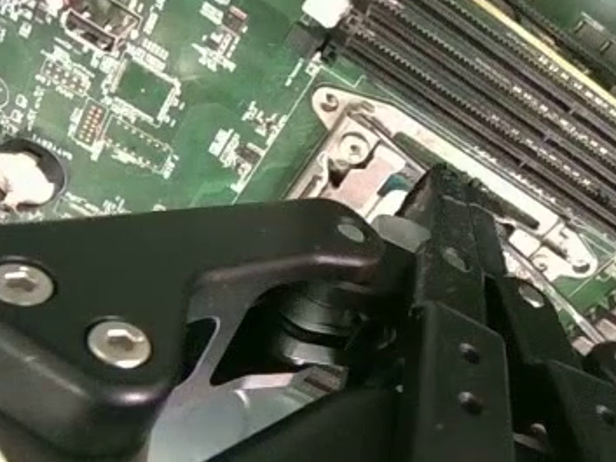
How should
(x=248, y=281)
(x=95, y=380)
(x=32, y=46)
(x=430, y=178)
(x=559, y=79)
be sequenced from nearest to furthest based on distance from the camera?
(x=95, y=380)
(x=248, y=281)
(x=430, y=178)
(x=559, y=79)
(x=32, y=46)

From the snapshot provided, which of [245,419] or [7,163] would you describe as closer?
[7,163]

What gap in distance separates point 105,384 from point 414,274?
58 mm

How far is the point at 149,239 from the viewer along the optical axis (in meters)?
0.09

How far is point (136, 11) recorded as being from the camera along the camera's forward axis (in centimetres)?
19.4

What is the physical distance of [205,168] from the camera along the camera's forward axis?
0.719 ft

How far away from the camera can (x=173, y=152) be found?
218mm

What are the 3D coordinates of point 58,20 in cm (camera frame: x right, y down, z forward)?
(-6.7, -5.8, 20.1)

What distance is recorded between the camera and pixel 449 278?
0.11 metres

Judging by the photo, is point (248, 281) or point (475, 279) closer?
point (248, 281)

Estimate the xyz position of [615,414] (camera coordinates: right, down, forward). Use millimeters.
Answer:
(41, 25, 88)

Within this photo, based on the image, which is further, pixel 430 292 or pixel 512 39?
pixel 512 39

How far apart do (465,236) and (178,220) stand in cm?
5.8

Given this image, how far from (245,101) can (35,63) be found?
61mm

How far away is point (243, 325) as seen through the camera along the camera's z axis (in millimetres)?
109

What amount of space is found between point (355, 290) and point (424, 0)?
92mm

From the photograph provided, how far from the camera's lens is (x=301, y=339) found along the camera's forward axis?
11.0 centimetres

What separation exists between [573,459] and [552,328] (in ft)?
0.12

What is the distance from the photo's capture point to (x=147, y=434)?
0.07m

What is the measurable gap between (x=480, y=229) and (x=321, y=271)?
0.169 ft

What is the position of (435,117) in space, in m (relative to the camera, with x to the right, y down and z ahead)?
(0.035, -0.031, 0.190)

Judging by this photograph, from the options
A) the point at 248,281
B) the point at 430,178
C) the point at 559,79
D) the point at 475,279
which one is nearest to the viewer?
the point at 248,281

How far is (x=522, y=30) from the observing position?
14.1cm
